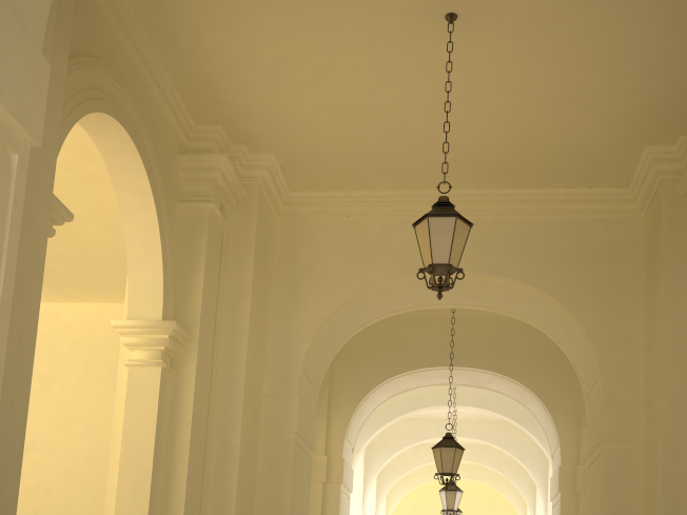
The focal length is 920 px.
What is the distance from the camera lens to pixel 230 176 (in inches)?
414

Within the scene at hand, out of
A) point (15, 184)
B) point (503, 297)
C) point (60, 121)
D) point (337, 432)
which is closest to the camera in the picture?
point (15, 184)

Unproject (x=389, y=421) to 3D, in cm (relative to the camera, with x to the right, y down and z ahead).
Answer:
(105, 368, 2071)

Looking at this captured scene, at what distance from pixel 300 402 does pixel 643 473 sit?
161 inches

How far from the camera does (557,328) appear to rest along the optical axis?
11916mm

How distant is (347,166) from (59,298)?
7.78 metres

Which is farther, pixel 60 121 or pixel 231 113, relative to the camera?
pixel 231 113

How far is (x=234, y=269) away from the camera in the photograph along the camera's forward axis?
10.8m

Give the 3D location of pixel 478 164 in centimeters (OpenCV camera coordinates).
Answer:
(154, -102, 1105)

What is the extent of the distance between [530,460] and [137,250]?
16.8 meters

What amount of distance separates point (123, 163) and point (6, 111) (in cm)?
485

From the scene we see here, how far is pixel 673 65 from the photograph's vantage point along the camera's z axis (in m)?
9.10

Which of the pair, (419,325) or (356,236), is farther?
(419,325)

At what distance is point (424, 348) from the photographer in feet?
52.0

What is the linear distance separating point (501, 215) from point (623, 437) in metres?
3.08

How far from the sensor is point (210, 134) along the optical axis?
34.5 ft

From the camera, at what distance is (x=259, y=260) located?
11.1m

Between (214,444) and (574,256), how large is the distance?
15.9ft

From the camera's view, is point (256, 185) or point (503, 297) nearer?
point (256, 185)

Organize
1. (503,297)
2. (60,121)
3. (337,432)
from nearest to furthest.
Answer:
(60,121) < (503,297) < (337,432)

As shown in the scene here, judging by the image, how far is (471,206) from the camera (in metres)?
11.7

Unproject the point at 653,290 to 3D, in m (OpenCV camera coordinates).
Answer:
(3.44, 0.38, 10.51)

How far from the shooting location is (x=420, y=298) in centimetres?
1241
